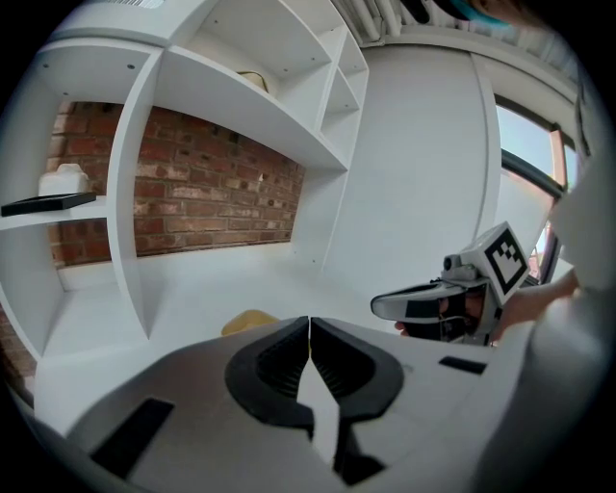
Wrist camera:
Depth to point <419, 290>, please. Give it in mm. 156
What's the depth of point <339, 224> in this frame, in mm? 664
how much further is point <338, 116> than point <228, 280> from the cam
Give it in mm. 117
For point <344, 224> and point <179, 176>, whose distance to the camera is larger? point <344, 224>
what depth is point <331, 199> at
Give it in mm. 664
